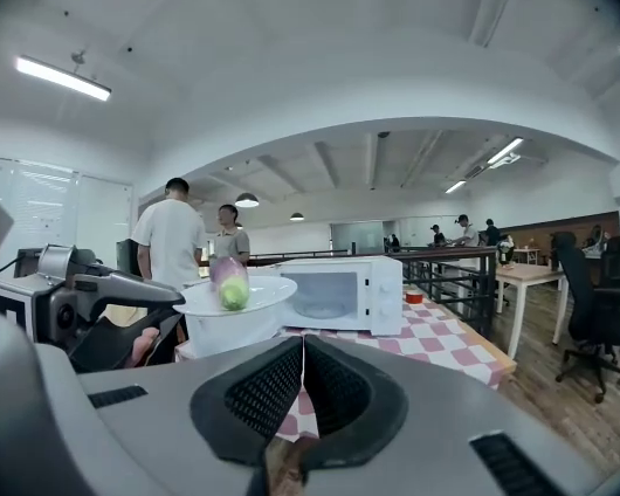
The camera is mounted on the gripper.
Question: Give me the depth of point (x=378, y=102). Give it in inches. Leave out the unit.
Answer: 50.0

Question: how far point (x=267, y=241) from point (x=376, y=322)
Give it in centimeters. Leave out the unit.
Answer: 567.2

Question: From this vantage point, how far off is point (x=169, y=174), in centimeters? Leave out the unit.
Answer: 201.0

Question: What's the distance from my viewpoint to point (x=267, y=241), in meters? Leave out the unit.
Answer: 5.916

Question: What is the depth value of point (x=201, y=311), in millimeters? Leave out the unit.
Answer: 155

